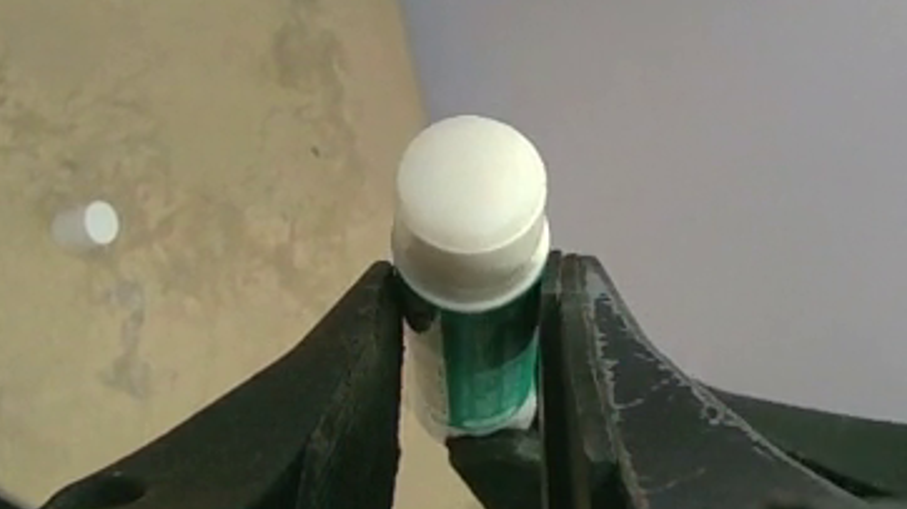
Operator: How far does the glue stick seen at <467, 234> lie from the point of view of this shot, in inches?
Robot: 4.6
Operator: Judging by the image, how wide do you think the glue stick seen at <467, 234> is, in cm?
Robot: 1.6
